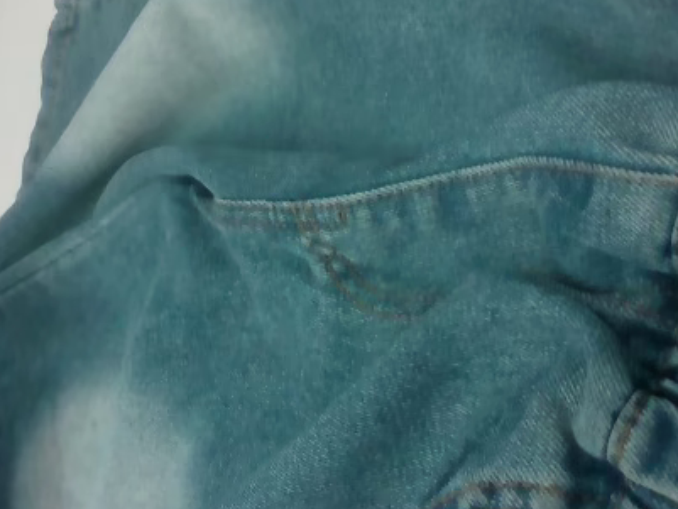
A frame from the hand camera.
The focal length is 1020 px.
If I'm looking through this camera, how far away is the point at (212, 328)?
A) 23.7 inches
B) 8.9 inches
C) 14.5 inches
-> C
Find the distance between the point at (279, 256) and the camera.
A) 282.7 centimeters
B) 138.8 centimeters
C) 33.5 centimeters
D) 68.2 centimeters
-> C
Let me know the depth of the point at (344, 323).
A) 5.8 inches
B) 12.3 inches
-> B
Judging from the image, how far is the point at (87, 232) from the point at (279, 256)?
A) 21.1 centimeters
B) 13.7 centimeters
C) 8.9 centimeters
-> B
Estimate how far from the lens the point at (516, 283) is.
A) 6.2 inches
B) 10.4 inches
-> B
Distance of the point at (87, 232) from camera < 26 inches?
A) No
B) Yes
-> B
